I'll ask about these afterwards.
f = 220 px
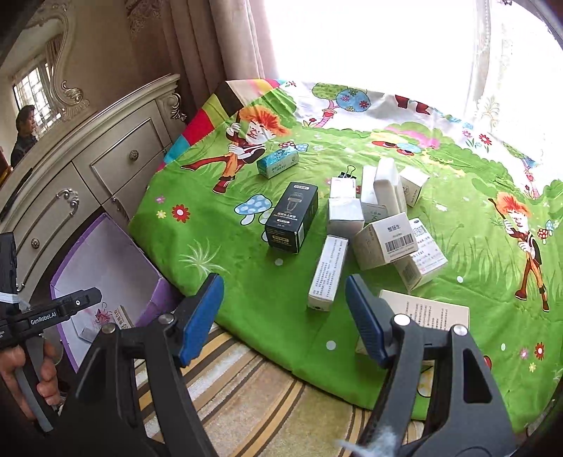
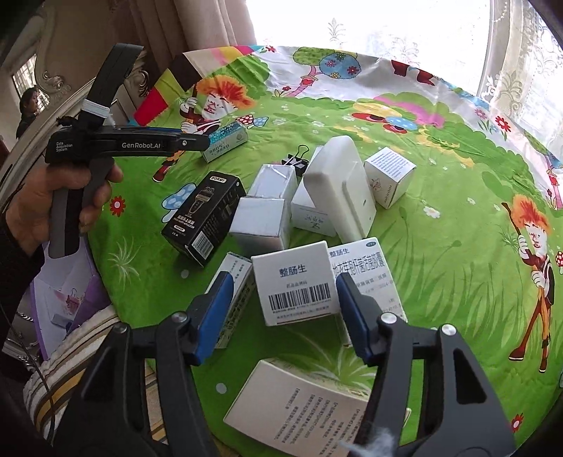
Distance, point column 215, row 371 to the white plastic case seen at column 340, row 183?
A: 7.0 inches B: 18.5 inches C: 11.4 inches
A
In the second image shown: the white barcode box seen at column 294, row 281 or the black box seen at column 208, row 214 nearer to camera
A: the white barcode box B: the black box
A
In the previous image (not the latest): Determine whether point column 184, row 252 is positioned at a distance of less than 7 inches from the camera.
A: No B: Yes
A
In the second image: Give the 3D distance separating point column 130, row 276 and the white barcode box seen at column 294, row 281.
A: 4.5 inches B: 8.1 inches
B
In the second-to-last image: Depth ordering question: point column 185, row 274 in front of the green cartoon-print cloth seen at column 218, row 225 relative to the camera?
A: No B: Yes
B
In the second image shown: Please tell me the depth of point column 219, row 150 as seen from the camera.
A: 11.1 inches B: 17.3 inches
A
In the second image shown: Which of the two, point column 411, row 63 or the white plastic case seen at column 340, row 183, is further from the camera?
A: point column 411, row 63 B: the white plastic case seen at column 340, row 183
A
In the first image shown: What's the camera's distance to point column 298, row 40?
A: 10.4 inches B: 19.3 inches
B
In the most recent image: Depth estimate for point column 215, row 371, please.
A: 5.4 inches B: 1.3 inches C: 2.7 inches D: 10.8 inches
A
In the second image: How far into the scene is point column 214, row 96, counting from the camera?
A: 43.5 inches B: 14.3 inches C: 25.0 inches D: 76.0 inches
B
